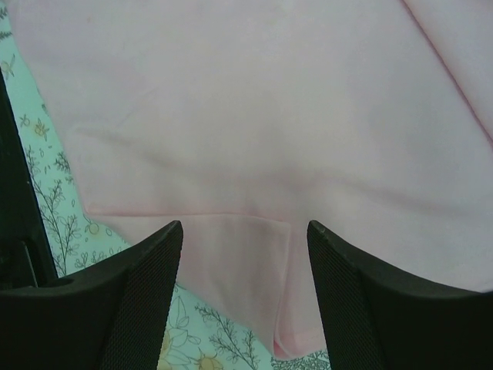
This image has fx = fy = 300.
### 200mm forward along the gripper axis — would that still leave it short of the pink cloth at pixel (245, 121)? Yes or no?
no

